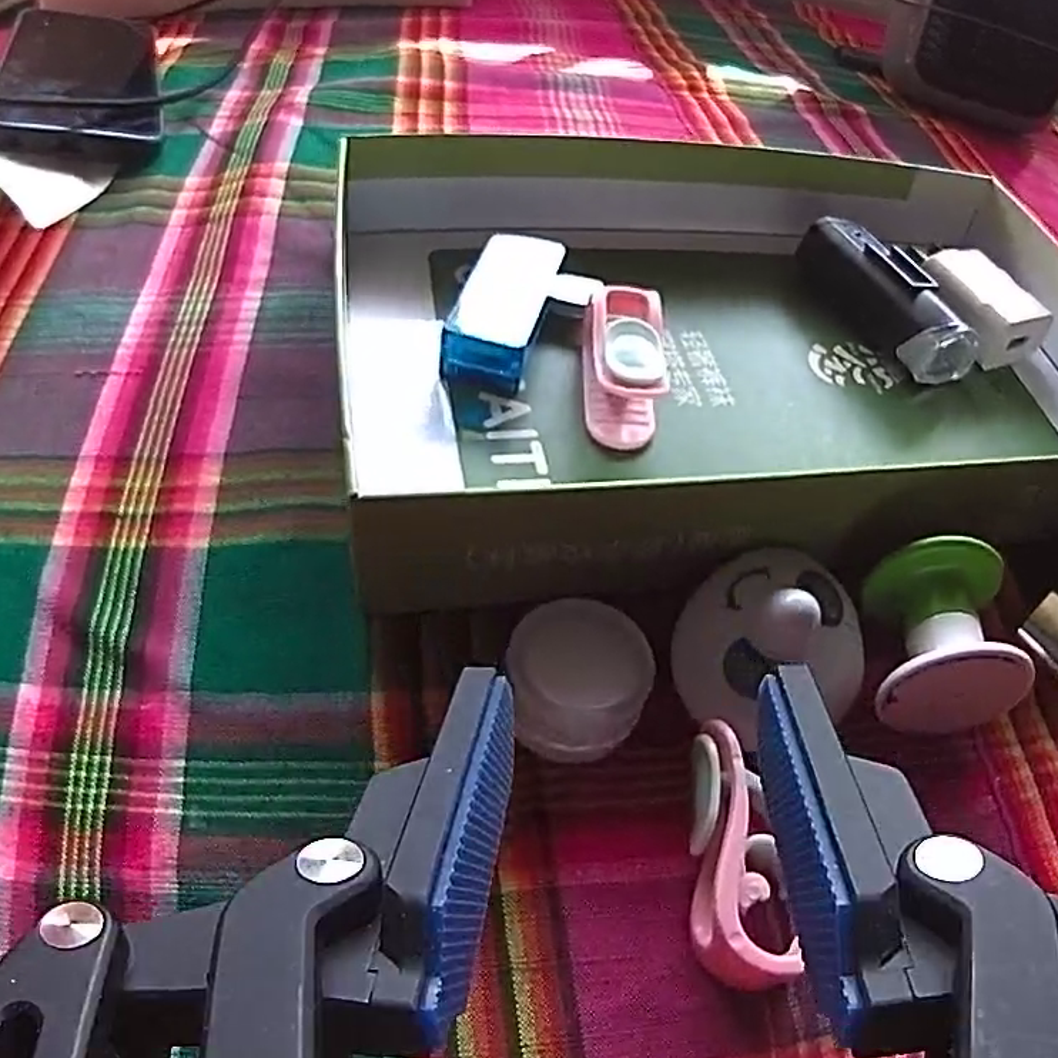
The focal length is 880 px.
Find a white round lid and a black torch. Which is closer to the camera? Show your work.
White round lid: at (576, 696), depth ≈ 15.0 cm
Black torch: at (880, 304), depth ≈ 26.0 cm
Depths: 15.0 < 26.0
Answer: white round lid
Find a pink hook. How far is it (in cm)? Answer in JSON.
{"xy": [723, 867], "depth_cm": 13.3}
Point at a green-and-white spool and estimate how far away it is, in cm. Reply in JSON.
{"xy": [937, 625], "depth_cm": 17.0}
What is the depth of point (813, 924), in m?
0.079
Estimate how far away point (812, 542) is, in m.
0.188
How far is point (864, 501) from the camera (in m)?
0.182
